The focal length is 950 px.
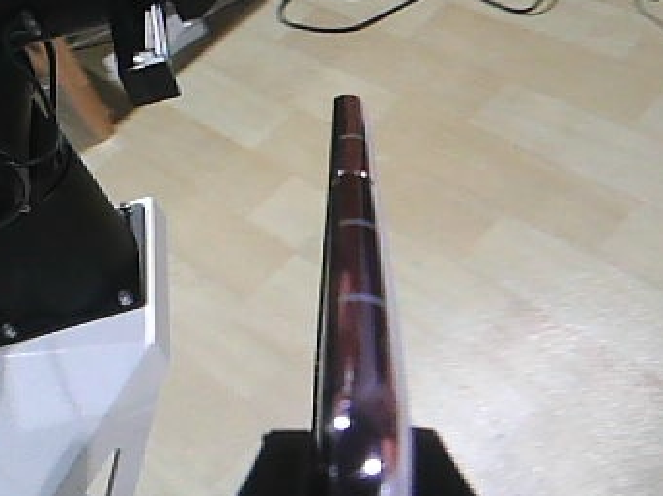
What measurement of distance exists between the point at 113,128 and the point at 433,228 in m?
0.71

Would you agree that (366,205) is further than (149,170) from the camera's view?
No

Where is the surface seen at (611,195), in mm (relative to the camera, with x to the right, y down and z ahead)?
(438, -81, 1485)

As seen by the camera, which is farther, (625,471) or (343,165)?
(625,471)

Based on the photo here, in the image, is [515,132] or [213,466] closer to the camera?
[213,466]

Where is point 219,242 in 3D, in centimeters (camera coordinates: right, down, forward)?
(-18.8, -0.9, 161.7)

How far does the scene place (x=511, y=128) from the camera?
64.04 inches

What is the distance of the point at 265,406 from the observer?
1.39 metres

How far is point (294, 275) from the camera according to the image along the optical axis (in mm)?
1534

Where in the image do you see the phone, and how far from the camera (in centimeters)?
(354, 315), 12.3 centimeters

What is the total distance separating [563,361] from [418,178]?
1.415 feet

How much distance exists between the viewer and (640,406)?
4.117ft

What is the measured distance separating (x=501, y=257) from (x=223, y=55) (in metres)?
0.79

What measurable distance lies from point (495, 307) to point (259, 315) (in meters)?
0.37

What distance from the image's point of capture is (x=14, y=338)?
54.8 cm

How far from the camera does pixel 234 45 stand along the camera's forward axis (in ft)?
6.40

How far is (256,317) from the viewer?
149.8 cm

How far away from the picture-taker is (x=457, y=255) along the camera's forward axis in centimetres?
148.3
